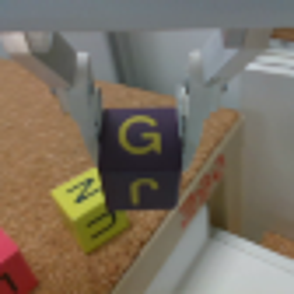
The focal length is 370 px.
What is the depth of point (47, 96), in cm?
41.8
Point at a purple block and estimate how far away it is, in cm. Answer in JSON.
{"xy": [141, 166], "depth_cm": 18.5}
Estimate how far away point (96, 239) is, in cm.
24.4
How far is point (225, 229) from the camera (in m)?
0.404
